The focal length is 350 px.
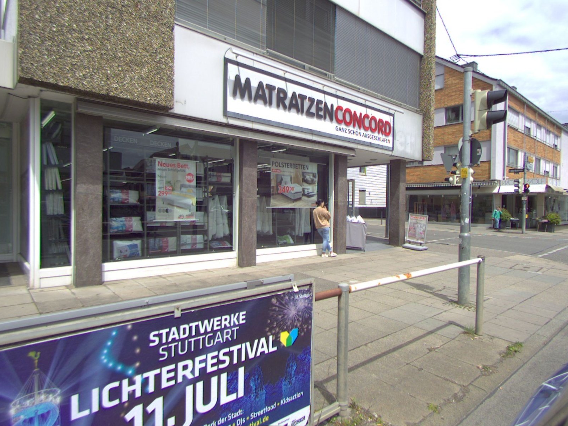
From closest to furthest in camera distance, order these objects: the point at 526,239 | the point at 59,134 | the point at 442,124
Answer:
1. the point at 59,134
2. the point at 526,239
3. the point at 442,124

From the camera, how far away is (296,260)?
8.63 m

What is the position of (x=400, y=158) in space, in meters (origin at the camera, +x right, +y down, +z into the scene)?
(3.91, -1.77, 11.99)

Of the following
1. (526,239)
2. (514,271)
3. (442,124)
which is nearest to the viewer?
(514,271)

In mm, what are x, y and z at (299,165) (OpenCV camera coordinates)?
(402, -1200, 9226)

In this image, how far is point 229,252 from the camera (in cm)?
767

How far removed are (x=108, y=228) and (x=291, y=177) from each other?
14.6 ft

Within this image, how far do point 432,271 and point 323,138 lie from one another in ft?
12.8

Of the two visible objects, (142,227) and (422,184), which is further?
(422,184)

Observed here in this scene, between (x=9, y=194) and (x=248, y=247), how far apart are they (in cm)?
504

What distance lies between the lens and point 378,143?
10402 millimetres

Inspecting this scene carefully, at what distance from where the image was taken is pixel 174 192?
22.7 ft

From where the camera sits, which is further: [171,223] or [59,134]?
[171,223]

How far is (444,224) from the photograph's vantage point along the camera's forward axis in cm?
2611

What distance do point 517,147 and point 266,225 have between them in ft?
86.3

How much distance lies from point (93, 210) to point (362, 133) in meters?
7.09

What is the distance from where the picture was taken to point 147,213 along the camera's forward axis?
7.18 m

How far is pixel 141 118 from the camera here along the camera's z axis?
5867mm

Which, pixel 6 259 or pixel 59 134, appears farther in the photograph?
pixel 6 259

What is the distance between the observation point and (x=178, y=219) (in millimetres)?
6976

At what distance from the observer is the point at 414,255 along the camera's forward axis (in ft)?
33.5

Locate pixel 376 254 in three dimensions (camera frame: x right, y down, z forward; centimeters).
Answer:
(256, 112, 990)

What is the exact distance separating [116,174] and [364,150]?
22.9ft
